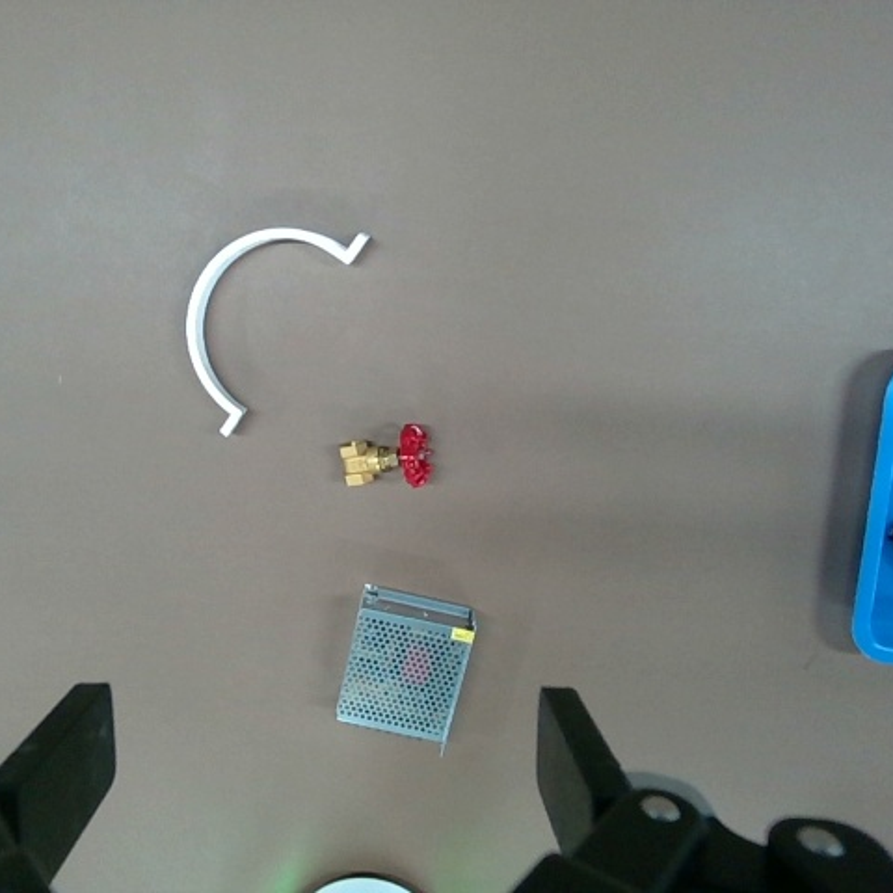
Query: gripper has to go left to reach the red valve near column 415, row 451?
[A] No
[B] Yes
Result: [A]
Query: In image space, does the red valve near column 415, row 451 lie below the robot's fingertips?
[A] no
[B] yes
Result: [A]
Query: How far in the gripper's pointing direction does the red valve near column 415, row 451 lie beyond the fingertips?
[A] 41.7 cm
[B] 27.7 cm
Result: [A]
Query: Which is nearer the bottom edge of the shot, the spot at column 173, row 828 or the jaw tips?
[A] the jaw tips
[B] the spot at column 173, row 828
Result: [B]
